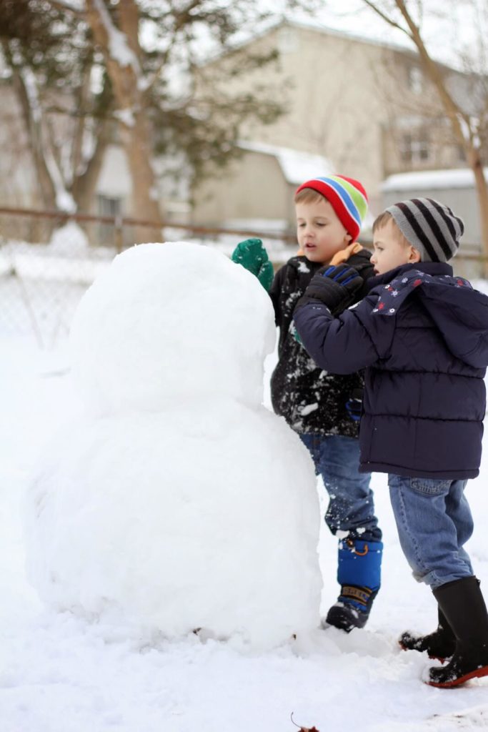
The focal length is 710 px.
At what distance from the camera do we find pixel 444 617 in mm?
2350

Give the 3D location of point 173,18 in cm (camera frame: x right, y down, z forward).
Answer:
(-104, -515, 1047)

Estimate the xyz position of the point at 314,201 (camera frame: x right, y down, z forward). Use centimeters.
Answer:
(25, -59, 252)

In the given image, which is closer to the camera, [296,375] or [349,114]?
[296,375]

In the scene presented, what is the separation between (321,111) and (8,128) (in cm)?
1390

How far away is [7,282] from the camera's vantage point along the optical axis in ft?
30.2

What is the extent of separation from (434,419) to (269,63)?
36.6ft

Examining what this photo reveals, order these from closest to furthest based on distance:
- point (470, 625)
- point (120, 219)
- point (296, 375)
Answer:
point (470, 625) → point (296, 375) → point (120, 219)

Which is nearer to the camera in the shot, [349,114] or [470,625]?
[470,625]

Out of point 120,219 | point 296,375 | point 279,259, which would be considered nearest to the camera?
point 296,375

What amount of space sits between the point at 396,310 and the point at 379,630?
1.23 metres

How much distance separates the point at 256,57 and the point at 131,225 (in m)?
5.95

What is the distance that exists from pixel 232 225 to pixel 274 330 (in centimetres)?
2555

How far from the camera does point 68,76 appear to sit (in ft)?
39.8

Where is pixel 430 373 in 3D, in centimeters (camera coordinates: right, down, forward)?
(56, 2, 211)

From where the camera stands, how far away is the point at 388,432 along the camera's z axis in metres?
2.14

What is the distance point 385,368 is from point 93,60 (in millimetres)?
10966

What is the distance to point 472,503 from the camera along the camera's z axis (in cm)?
343

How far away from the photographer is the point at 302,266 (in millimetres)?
2586

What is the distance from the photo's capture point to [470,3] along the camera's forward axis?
1017 centimetres

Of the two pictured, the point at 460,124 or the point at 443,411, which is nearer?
the point at 443,411

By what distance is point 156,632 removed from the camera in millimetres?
2002

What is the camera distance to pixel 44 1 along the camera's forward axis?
9.78m
